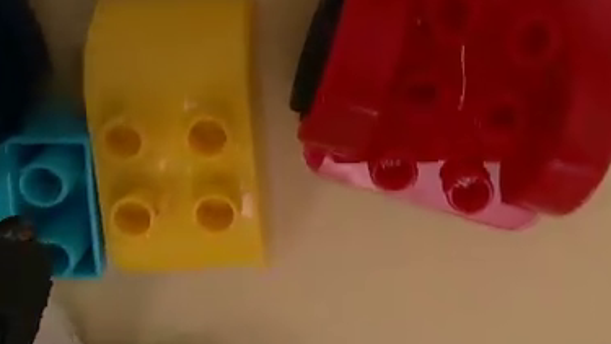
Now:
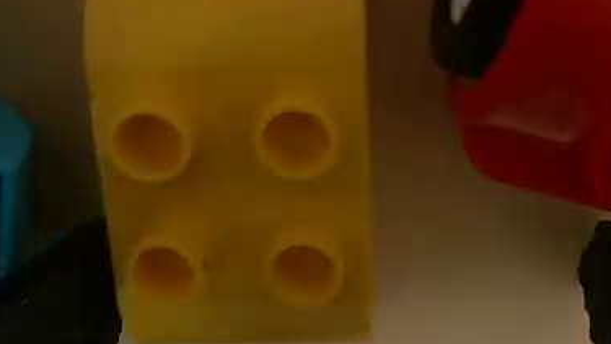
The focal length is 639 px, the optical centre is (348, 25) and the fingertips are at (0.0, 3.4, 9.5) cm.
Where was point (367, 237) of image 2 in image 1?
[255, 197]
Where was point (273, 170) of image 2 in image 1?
[195, 156]
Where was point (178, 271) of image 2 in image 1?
[142, 217]
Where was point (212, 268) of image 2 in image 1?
[162, 215]
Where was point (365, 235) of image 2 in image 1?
[254, 195]
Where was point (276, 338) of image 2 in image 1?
[202, 259]
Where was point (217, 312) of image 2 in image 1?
[166, 244]
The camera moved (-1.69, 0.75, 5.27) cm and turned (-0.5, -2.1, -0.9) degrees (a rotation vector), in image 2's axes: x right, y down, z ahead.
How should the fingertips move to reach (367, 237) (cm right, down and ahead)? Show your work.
Match in image 1: (255, 197)
Lens distortion: small
Without the rotation = (255, 197) rotated by (0.5, 2.1, 0.9) degrees = (276, 189)
Disparity in x = 276 - 367 = -91 px
Pixels from centre = 276 - 348 = -72 px
Depth = (focal length * move right - pixels from centre * move ahead) / disparity = (639 * (-1.69) - (-72) * 5.27) / (-91) = (-1079.91 - (-379.44)) / (-91) = -700.47 / (-91) = 7.7 cm
Right of the camera = (x - centre x) * depth / focal length = (367 - 348) * 7.7 / 639 = 0.2 cm
Down from the camera = (y - centre y) * depth / focal length = (237 - 25) * 7.7 / 639 = 2.6 cm
Offset = (right, down, depth) - fingertips = (0.2, 2.6, 7.7) - (0.0, 3.4, 9.5) = (0.2, -0.8, -1.8) cm
Would closing now pinch that exact spot? maybe
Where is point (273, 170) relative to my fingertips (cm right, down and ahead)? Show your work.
Match in image 1: (195, 156)
Lens distortion: small
Without the rotation = (195, 156) rotated by (0.5, 2.1, 0.9) degrees = (218, 147)
Disparity in x = 218 - 273 = -55 px
Pixels from centre = 218 - 348 = -130 px
Depth = (focal length * move right - pixels from centre * move ahead) / disparity = (639 * (-1.69) - (-130) * 5.27) / (-55) = (-1079.91 - (-685.1)) / (-55) = -394.81 / (-55) = 7.2 cm
Right of the camera = (x - centre x) * depth / focal length = (273 - 348) * 7.2 / 639 = -0.8 cm
Down from the camera = (y - centre y) * depth / focal length = (170 - 25) * 7.2 / 639 = 1.6 cm
Offset = (right, down, depth) - fingertips = (-0.8, 1.6, 7.2) - (0.0, 3.4, 9.5) = (-0.8, -1.8, -2.3) cm
Would closing now pinch that exact spot? no
